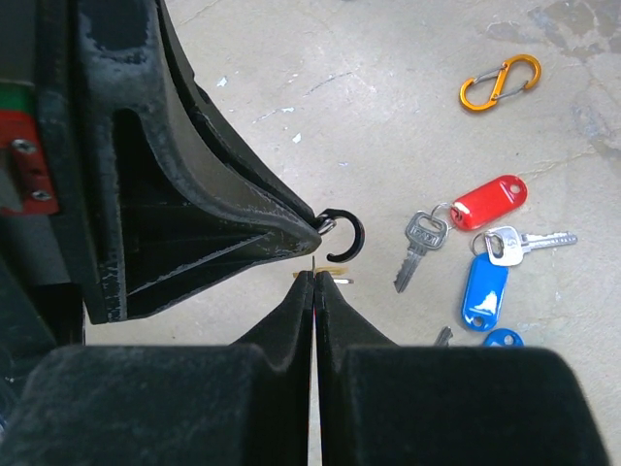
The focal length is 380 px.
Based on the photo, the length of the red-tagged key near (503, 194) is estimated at 49 mm.
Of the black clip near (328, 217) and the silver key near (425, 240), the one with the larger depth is the silver key.
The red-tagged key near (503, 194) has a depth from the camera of 234 mm.
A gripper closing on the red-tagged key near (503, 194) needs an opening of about 22 mm.
